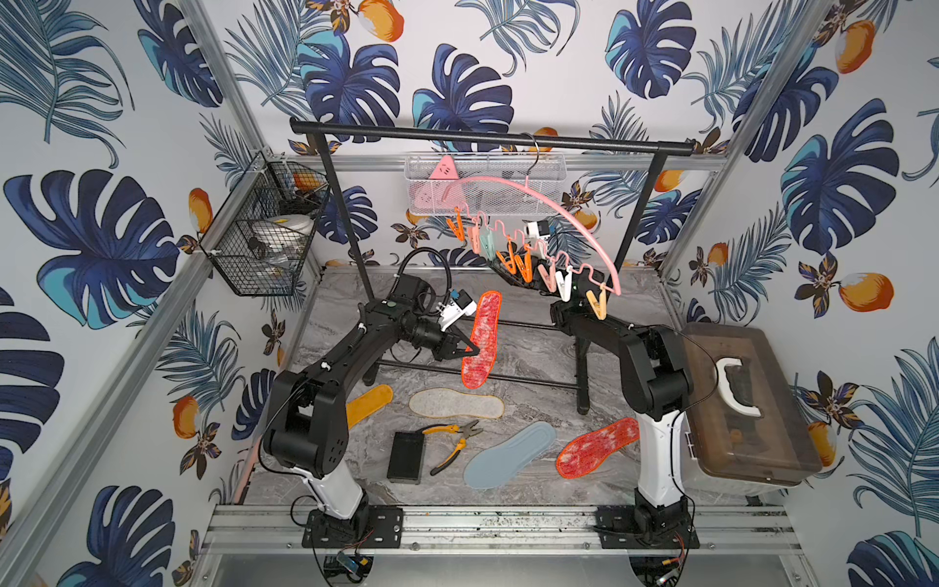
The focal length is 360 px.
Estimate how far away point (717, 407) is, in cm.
72.9
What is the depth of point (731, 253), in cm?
96.0
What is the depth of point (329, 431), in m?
0.47
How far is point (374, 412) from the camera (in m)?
0.92
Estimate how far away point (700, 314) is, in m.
1.10
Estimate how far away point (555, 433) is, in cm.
88.4
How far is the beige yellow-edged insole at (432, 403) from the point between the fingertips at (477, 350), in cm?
22.0
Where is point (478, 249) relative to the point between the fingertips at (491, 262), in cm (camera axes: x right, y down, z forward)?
-2.7, -3.0, 2.3
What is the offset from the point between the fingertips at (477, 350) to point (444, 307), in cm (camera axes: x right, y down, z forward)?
-6.8, -9.5, -5.9
